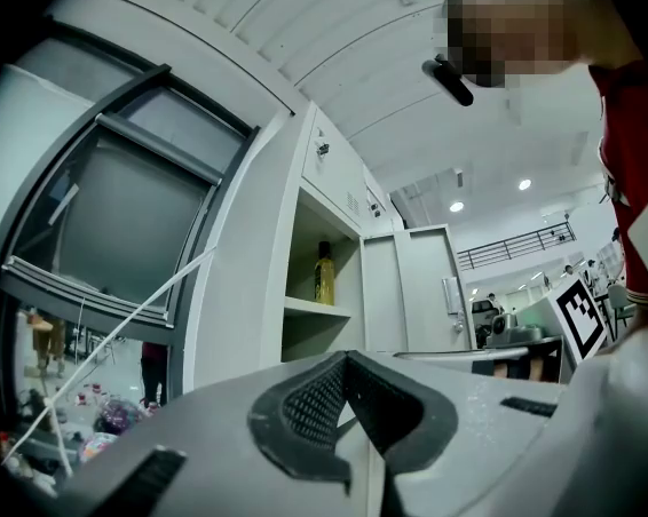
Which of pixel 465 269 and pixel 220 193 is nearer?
pixel 220 193

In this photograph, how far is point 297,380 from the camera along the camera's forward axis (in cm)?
6.8

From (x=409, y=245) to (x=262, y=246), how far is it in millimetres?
373

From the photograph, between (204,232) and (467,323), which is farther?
(204,232)

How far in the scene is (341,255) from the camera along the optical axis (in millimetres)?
558

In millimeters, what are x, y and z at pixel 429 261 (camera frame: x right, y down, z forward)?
(282, 6, 411)

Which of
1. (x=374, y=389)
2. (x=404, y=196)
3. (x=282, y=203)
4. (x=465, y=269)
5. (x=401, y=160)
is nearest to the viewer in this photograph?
(x=374, y=389)

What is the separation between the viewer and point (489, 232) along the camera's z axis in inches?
188.80

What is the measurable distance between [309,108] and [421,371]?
723 millimetres

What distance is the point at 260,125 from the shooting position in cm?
124.0

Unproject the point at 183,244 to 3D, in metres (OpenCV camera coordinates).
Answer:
(-0.733, -0.080, 0.783)

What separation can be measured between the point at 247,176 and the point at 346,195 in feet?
1.378

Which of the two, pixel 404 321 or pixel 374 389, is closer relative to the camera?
pixel 374 389

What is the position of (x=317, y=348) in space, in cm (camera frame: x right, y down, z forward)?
(-2.3, 27.6, 49.2)

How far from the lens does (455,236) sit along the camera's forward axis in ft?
18.191

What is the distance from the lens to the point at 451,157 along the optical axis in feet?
4.791

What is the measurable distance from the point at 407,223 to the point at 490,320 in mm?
4761

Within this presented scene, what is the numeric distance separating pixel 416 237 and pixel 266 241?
1.311ft

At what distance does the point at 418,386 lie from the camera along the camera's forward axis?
0.174 ft

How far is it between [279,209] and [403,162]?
6.794 ft

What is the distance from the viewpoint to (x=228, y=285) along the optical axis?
35.0 cm

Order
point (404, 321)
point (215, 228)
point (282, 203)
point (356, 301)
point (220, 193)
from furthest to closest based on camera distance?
point (220, 193), point (215, 228), point (356, 301), point (404, 321), point (282, 203)

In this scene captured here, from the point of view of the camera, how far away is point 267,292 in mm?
228
